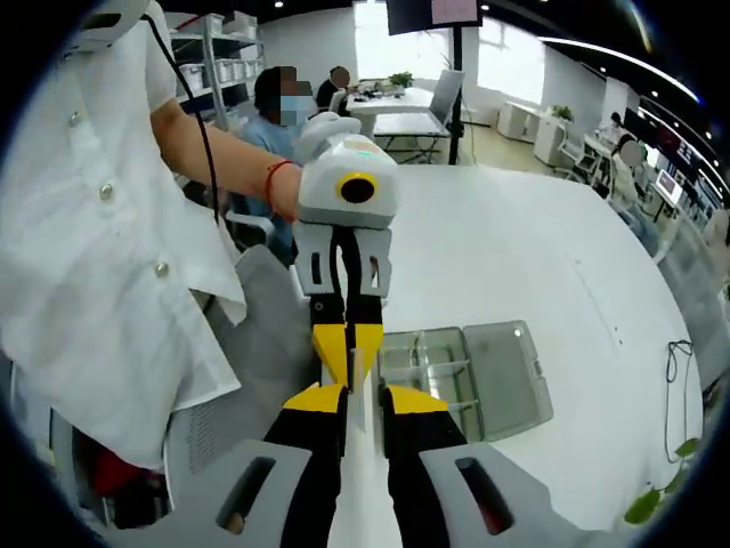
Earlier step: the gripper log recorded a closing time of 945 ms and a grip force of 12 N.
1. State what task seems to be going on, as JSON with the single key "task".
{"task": "handling a small item with two grippers beside an open box"}
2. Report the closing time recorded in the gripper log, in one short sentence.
The recorded closing time was 945 ms.
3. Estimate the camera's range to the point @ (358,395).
approximately 149 mm
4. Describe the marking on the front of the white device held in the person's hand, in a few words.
Dark circle with a yellow ring
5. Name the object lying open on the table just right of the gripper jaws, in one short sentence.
It is an open plastic box with compartments.
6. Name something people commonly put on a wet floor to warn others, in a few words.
A wet floor sign
